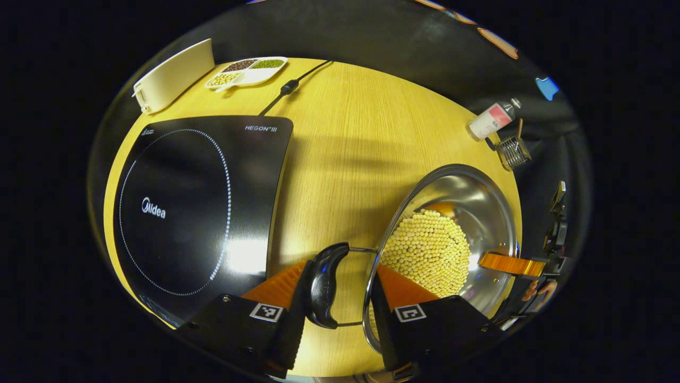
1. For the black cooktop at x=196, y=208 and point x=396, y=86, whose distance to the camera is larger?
point x=396, y=86
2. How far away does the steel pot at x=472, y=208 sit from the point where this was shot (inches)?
7 in
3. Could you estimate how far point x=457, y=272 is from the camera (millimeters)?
173 mm
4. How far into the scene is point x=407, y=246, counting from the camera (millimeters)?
176 mm
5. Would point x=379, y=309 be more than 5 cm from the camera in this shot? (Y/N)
Y
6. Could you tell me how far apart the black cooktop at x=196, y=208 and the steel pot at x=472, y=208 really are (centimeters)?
33 cm
